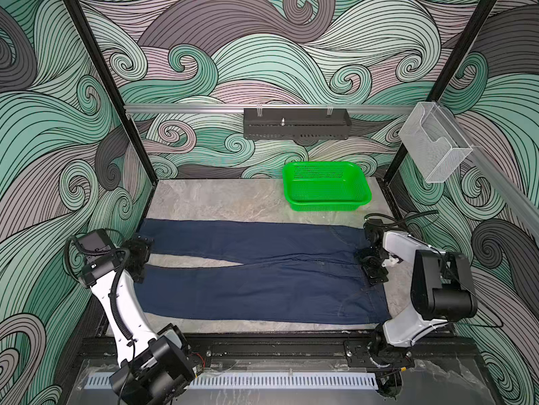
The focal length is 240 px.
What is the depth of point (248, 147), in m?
1.16
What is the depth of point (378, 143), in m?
1.14
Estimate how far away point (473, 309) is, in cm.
46.1
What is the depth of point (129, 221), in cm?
106.2
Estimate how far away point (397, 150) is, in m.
1.16
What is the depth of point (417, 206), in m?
1.06
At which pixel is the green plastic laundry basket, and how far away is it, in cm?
(308, 186), 122.0 cm
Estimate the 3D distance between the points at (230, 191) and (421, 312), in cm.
90.0
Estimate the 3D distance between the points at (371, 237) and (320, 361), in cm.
40.2
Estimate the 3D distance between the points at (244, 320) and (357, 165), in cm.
88.5
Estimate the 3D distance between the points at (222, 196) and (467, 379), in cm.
105.5
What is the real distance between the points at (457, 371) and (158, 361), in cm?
83.8
